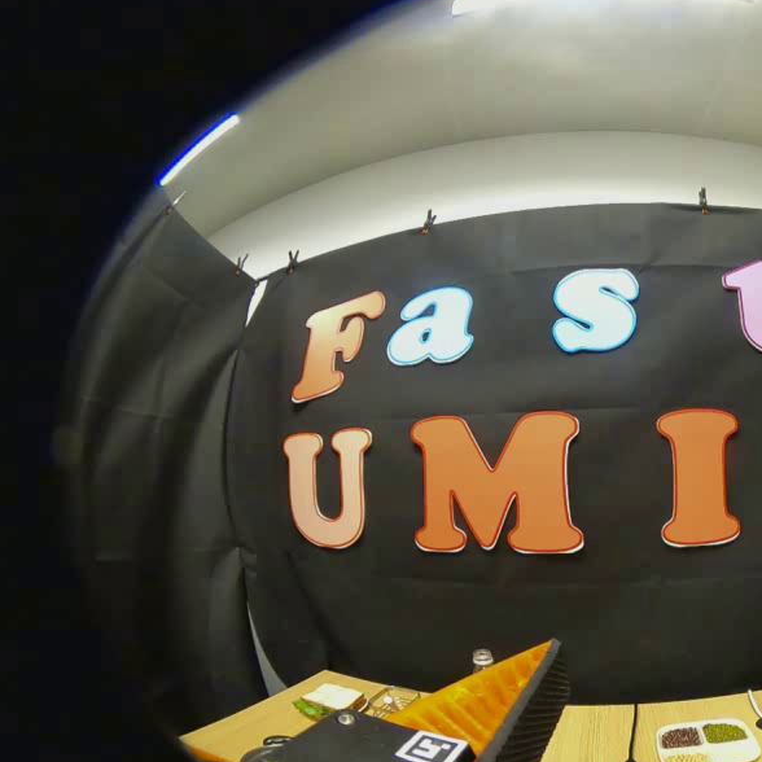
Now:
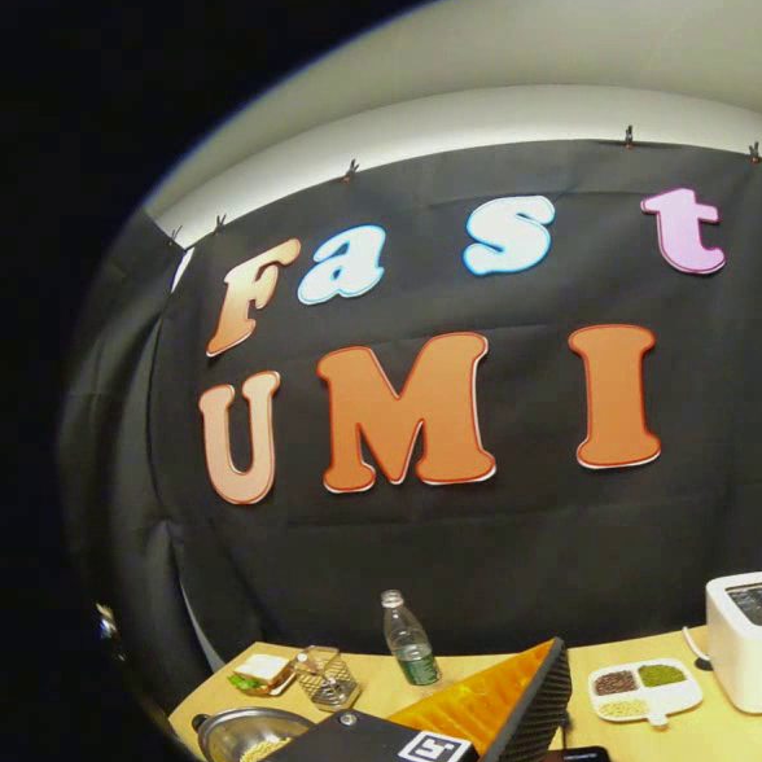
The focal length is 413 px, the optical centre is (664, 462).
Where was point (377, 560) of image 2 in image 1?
[463, 615]
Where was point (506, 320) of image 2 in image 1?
[596, 401]
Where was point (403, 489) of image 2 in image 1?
[494, 554]
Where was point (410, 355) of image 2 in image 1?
[503, 430]
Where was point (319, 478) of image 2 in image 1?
[410, 536]
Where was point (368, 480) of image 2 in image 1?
[460, 543]
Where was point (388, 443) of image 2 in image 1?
[480, 512]
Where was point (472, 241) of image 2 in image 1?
[560, 315]
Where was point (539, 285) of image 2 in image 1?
[627, 366]
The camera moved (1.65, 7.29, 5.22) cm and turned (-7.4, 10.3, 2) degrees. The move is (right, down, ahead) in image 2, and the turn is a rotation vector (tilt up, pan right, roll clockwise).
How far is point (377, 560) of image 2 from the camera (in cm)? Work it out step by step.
In image 1: (463, 615)
Lens distortion: too large to triangulate
Depth ≈ 66.5 cm
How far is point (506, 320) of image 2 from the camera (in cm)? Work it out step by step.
In image 1: (596, 401)
Lens distortion: too large to triangulate
Depth ≈ 74.1 cm
